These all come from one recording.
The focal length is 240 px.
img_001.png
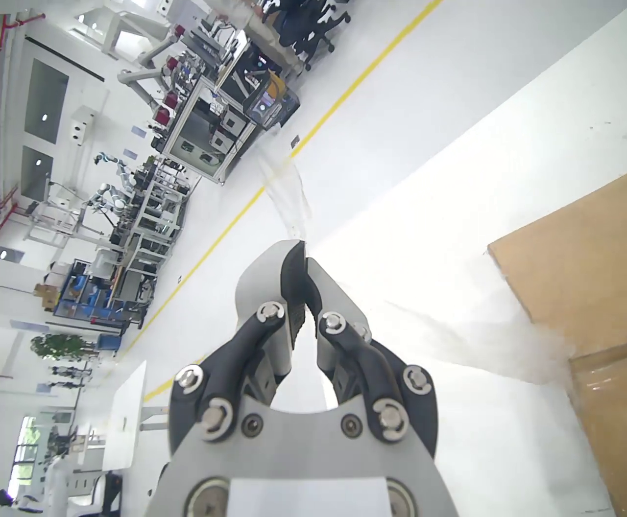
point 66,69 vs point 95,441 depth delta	122.4 centimeters
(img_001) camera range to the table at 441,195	44.1 centimeters
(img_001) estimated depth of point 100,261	398.9 centimeters
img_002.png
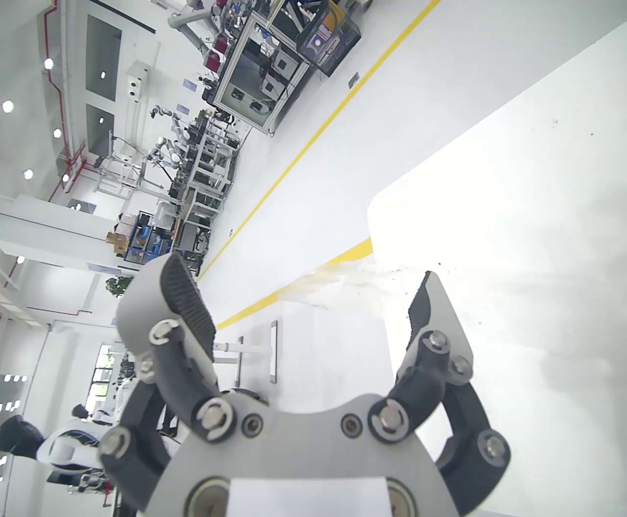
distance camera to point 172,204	453.4 centimeters
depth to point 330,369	138.1 centimeters
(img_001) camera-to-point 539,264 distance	19.2 centimeters
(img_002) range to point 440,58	123.1 centimeters
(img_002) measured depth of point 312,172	205.4 centimeters
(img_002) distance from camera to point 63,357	454.3 centimeters
